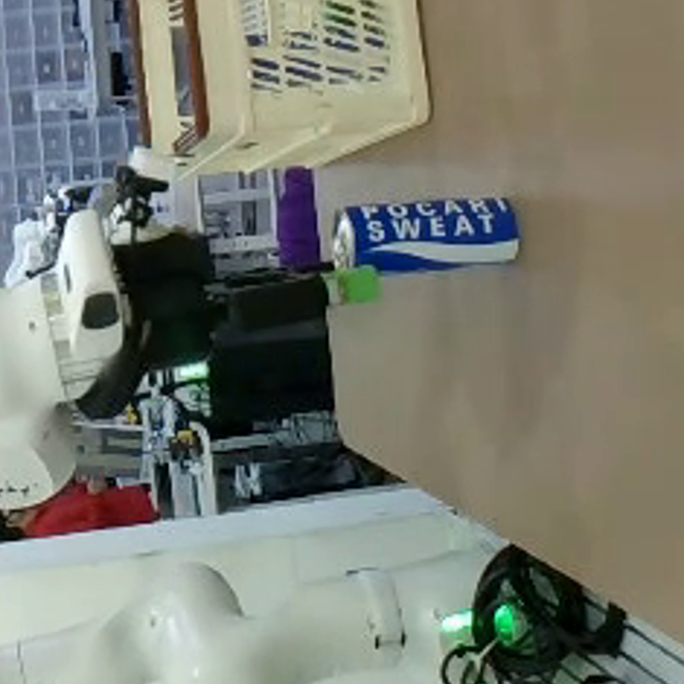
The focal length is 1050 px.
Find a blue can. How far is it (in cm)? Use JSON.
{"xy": [435, 234], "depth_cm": 72.0}
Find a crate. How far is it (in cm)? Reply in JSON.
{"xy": [275, 7], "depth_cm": 82.5}
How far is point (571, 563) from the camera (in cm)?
73.6
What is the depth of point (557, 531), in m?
0.756
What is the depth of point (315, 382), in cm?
365.4
